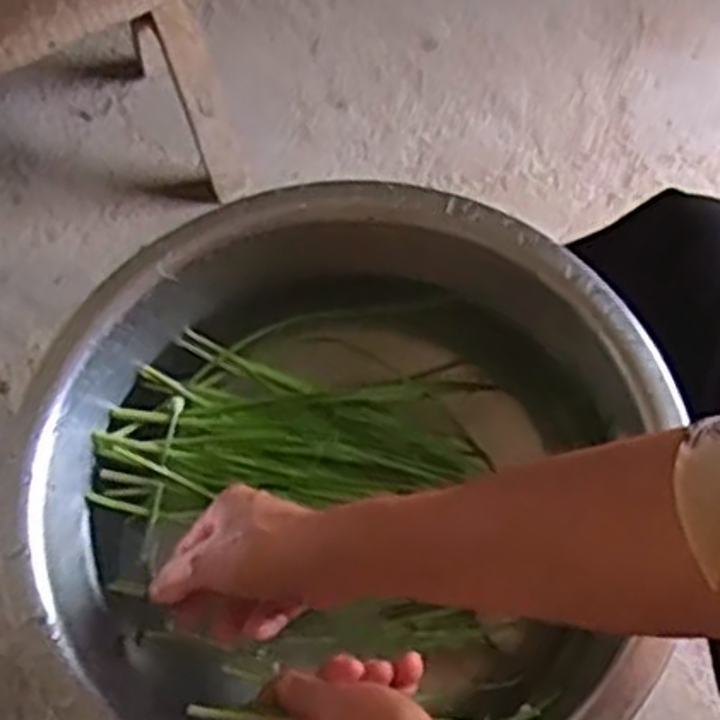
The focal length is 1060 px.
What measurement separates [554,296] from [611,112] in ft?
2.528

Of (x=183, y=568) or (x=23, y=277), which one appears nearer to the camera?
(x=183, y=568)

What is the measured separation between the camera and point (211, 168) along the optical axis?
1.255 metres

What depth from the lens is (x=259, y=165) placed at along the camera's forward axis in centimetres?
130.4

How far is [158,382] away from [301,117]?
31.29 inches

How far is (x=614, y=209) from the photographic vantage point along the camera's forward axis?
130.6cm

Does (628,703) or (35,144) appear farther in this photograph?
(35,144)

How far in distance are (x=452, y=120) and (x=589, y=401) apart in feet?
2.698

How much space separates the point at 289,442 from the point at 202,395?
0.216 feet

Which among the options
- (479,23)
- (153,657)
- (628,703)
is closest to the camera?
(628,703)

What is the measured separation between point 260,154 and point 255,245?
0.654m

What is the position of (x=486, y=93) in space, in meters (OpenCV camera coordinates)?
(0.163, -0.343, 1.388)

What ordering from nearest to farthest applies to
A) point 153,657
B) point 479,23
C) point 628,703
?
point 628,703
point 153,657
point 479,23

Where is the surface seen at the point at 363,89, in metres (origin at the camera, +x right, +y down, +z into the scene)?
(0.005, -0.352, 1.406)

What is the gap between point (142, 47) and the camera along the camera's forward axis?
4.362 ft

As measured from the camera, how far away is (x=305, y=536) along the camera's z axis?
53.0cm

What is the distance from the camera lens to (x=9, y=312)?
1246 millimetres

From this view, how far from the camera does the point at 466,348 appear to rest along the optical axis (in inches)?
27.53

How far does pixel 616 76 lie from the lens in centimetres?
138.3

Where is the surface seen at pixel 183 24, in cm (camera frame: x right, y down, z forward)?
(-17.8, -33.8, 109.6)

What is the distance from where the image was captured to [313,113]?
1398 millimetres

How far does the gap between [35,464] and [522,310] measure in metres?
0.313

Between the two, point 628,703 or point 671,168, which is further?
point 671,168
